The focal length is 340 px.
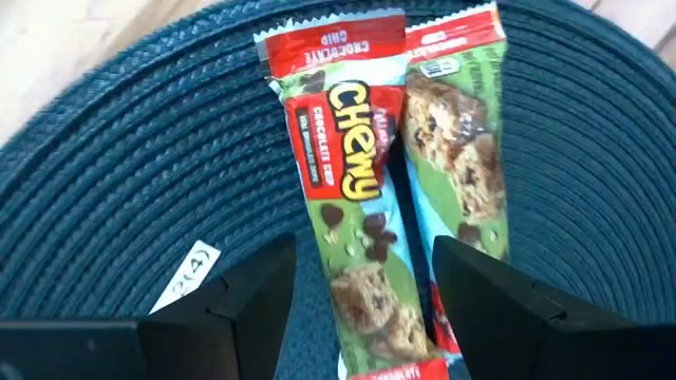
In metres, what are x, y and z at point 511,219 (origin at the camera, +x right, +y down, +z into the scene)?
(0.071, 0.011, 0.140)

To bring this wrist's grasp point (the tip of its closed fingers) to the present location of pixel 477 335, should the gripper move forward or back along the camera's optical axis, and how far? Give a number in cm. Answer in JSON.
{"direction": "back", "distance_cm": 2.9}

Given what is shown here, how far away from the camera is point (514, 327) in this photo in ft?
0.219

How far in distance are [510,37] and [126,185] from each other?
140mm

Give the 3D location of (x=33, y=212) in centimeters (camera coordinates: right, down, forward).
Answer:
(-9.7, 0.6, 10.6)

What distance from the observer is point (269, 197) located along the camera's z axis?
120 millimetres

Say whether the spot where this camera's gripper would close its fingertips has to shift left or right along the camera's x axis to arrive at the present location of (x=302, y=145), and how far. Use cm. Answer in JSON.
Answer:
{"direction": "left", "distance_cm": 2.2}

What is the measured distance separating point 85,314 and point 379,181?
11.2cm

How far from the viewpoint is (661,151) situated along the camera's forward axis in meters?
0.145

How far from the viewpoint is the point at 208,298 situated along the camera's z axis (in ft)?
0.214

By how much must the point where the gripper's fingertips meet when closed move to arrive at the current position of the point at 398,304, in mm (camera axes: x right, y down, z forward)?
(11, 21, 13)

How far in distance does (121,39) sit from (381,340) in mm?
130

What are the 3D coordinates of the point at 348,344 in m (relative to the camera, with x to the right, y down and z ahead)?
(0.003, 0.057, 0.127)

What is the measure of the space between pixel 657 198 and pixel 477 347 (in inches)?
5.30

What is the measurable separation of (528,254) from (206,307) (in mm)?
136

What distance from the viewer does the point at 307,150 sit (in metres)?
0.105

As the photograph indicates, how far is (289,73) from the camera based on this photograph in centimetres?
10.3

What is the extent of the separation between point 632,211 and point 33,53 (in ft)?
0.754

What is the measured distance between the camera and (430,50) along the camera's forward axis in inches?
4.30

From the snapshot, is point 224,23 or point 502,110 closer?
point 224,23

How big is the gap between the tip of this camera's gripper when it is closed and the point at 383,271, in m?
0.013

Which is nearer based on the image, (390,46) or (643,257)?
(390,46)

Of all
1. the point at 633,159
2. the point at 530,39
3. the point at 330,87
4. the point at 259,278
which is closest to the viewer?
the point at 259,278

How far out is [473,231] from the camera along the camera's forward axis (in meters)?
0.118

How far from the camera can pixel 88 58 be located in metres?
0.100

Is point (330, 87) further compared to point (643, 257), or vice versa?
point (643, 257)

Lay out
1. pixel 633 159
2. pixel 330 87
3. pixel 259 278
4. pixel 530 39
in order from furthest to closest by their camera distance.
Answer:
pixel 633 159
pixel 530 39
pixel 330 87
pixel 259 278
